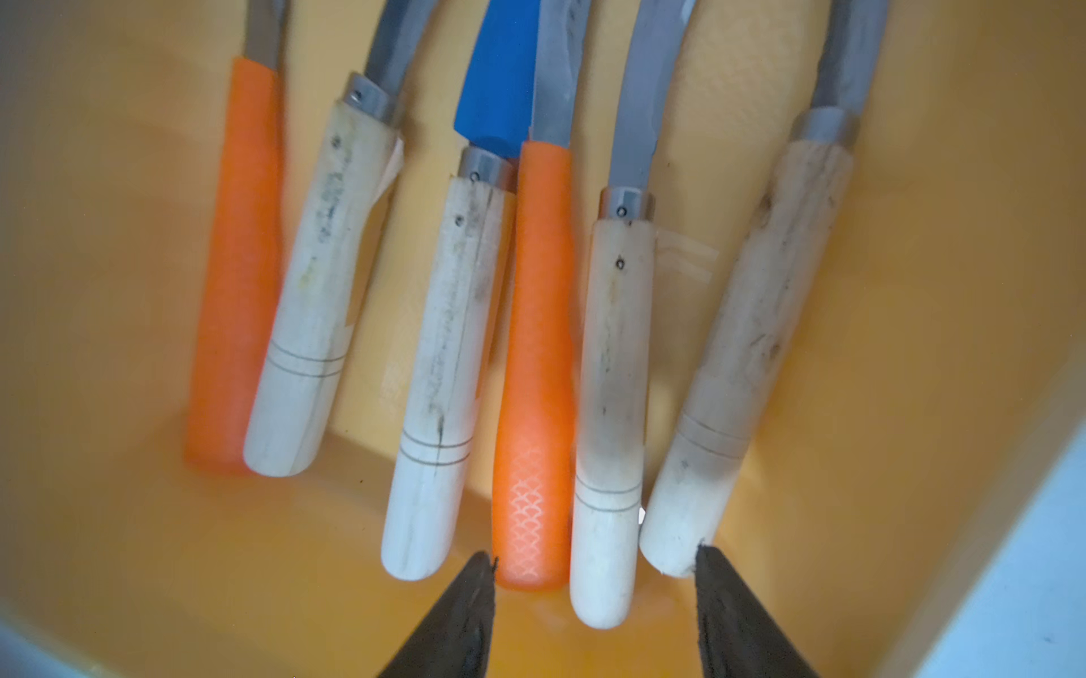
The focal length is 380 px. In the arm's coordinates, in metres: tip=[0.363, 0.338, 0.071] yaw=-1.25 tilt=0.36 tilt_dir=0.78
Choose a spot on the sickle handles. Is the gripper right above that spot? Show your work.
Sickle handles: pixel (613, 380)
Spot straight below the gripper: (583, 499)
Error right in the picture ≈ 0.008 m
Error up in the picture ≈ 0.037 m
Picture right, in the arm's axes = (cos(yaw), sin(yaw)) = (cos(-1.25), sin(-1.25)) = (0.315, -0.949)
Picture up, in the arm's axes = (-sin(yaw), cos(yaw)) = (0.949, 0.315)
Move = error right × picture right + error up × picture up = 0.008 × (0.315, -0.949) + 0.037 × (0.949, 0.315) = (0.038, 0.004) m
Goal = tip + move = (0.363, 0.338) + (0.038, 0.004) = (0.401, 0.342) m
Length of the move = √(0.038² + 0.004²) = 0.038 m
Lined up (within 0.02 m)? 0.038 ≥ 0.02, so no
